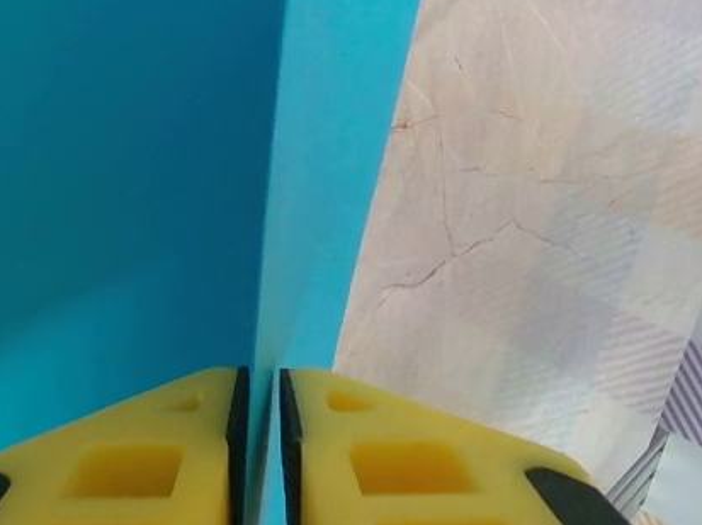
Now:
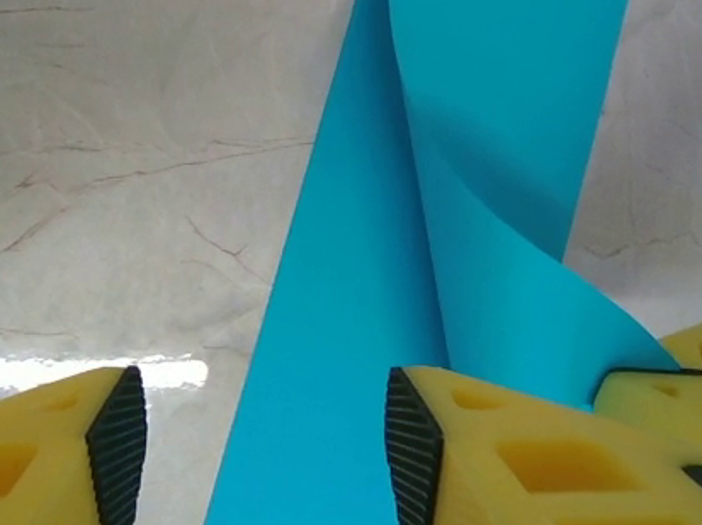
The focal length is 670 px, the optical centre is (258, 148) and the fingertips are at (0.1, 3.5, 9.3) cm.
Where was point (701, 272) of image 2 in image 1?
[526, 256]
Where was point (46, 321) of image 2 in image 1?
out of view
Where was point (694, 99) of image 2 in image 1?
[516, 77]
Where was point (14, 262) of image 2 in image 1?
out of view
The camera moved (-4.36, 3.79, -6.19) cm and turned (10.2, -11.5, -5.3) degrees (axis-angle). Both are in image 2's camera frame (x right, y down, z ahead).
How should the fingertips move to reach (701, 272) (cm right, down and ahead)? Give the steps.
Match in image 1: (526, 256)
Lens distortion: small
Without the rotation = (526, 256) rotated by (-10.2, 11.5, 5.3) degrees = (699, 440)
Shift in y = 440 − 272 = 168 px
Pixels from centre = 440 − 148 = 292 px
Depth = (focal length × move down − pixels from centre × move ahead) / shift = (670 × 3.79 − 292 × (-6.19)) / 168 = (2539.3 − (-1807.48)) / 168 = 4346.78 / 168 = 25.9 cm
Right of the camera ≈ 17.3 cm
Down from the camera ≈ 4.9 cm
Offset = (right, down, depth) − fingertips = (17.3, 4.9, 25.9) − (0.1, 3.5, 9.3) = (17.2, 1.4, 16.6) cm
Between the fingers? no
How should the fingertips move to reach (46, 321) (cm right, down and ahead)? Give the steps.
Match in image 1: out of view, so can't triangulate
Depth ≈ 13.2 cm
Right of the camera = (x − centre x) × depth / focal length = (46 − 258) × 13.2 / 670 = -4.2 cm
Down from the camera = (y − centre y) × depth / focal length = (321 − 148) × 13.2 / 670 = 3.4 cm
Offset = (right, down, depth) − fingertips = (-4.2, 3.4, 13.2) − (0.1, 3.5, 9.3) = (-4.3, -0.1, 3.9) cm
Between the fingers? no
